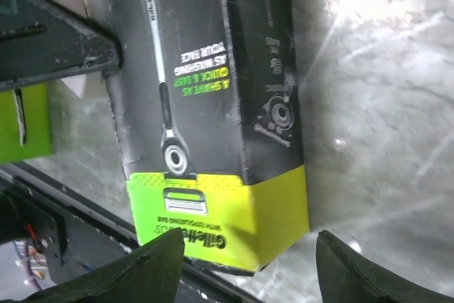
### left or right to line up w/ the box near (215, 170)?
left

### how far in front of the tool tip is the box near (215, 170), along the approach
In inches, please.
about 1.1 in

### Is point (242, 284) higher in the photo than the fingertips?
no

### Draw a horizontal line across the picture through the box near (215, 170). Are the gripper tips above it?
no

